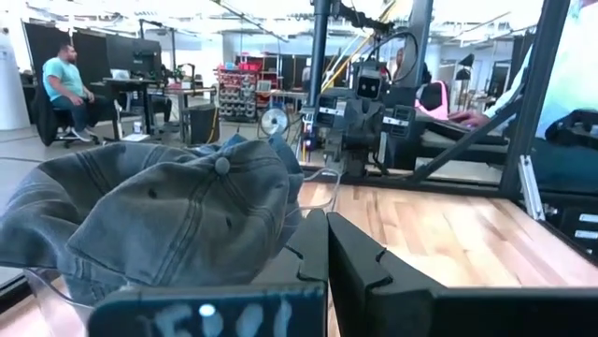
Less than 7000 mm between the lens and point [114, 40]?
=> Yep
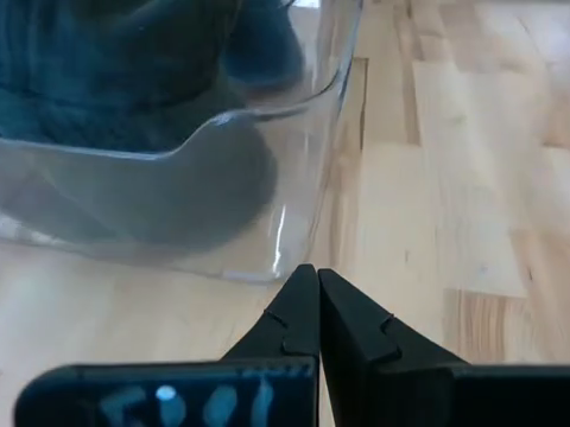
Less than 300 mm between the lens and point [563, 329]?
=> Yep
